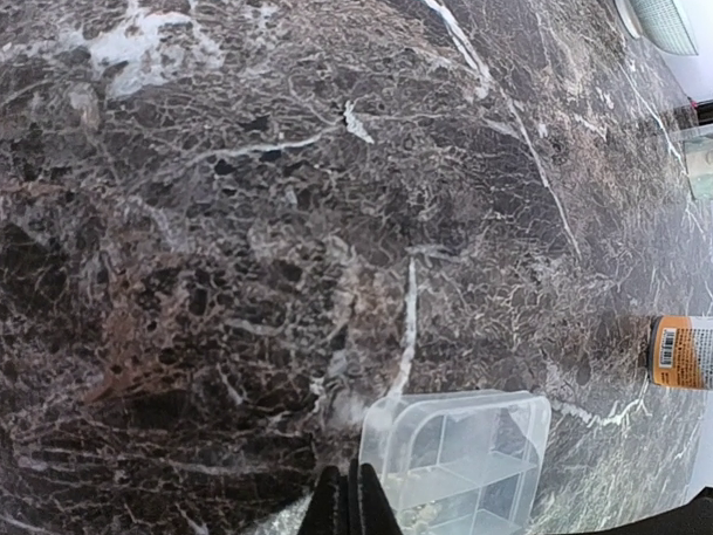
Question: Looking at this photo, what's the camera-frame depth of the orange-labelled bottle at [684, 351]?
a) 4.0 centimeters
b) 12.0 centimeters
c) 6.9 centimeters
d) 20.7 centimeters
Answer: d)

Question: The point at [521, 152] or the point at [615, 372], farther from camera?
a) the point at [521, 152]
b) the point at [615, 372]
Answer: b)

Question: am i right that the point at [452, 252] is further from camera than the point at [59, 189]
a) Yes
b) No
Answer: a)

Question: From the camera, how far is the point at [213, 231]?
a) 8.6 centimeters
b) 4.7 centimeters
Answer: a)

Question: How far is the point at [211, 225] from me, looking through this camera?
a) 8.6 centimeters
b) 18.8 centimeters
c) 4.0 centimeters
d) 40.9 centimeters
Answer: a)

